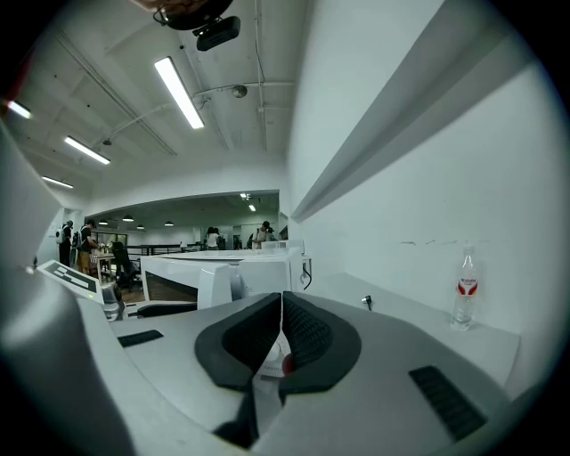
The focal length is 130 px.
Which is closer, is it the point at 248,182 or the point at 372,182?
the point at 372,182

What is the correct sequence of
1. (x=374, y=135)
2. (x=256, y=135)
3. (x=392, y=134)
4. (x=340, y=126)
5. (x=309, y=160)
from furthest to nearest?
1. (x=256, y=135)
2. (x=309, y=160)
3. (x=340, y=126)
4. (x=374, y=135)
5. (x=392, y=134)

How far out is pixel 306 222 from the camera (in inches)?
81.30

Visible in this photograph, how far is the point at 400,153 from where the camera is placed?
41.2 cm

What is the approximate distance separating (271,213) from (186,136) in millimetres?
3052

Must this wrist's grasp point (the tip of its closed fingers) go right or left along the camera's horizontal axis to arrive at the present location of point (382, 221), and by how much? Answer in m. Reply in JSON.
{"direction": "right", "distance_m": 0.492}

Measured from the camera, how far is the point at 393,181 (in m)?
0.479

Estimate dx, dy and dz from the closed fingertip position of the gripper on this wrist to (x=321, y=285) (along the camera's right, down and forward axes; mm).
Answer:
(241, 316, 646)

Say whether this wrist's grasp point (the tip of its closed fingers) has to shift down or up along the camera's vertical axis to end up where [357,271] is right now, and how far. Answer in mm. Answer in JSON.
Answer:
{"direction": "down", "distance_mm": 255}

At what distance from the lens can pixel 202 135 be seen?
7.694 feet

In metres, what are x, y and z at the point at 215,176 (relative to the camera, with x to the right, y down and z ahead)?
(-1.526, -1.064, 2.757)

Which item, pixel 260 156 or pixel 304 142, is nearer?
pixel 304 142

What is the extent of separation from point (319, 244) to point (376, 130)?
4.158 ft

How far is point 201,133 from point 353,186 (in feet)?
10.154

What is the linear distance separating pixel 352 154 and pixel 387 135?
0.228m

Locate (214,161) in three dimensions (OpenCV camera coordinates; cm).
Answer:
(-160.8, -146.1, 279.4)

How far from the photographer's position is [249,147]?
2885 mm

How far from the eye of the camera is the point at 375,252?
0.626m

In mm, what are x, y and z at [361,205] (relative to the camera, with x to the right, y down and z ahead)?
(468, -113, 739)

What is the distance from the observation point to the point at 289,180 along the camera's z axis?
7.761 feet

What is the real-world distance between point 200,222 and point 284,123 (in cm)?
372.1

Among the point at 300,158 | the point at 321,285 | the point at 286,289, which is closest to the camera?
the point at 286,289

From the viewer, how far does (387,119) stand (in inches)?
15.22

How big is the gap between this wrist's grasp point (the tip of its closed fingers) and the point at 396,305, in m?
0.577

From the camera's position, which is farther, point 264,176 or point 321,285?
point 264,176

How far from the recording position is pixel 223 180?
2764 mm

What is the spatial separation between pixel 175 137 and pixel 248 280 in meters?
3.635
